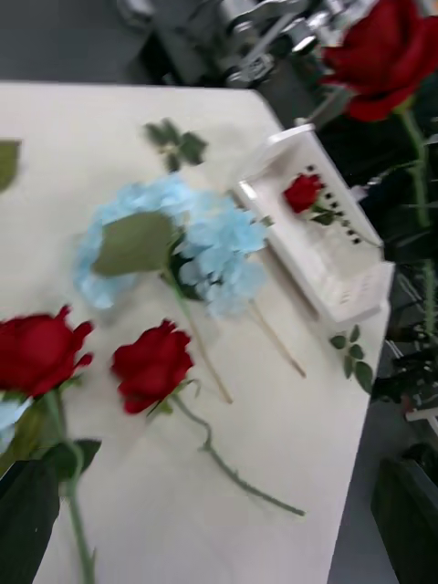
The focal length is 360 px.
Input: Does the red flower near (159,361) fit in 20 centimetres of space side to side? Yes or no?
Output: Yes
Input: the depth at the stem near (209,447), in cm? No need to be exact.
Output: 40 centimetres
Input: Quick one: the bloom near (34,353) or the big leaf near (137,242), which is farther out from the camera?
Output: The big leaf
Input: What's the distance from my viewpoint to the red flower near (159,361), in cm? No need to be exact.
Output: 33 centimetres
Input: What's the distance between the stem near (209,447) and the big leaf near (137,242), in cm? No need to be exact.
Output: 24 centimetres
